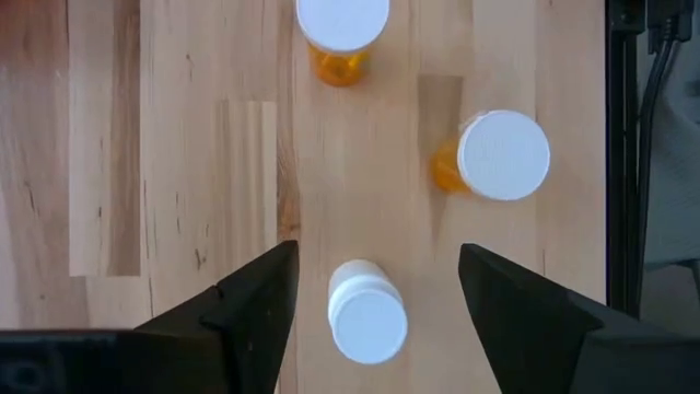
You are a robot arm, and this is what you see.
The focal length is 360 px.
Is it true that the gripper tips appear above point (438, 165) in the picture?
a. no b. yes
a. no
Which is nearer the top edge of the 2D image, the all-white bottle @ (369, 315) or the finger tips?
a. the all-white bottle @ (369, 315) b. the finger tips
b. the finger tips
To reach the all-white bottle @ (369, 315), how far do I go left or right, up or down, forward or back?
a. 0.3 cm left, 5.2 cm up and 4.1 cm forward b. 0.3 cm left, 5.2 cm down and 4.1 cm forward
b. 0.3 cm left, 5.2 cm down and 4.1 cm forward
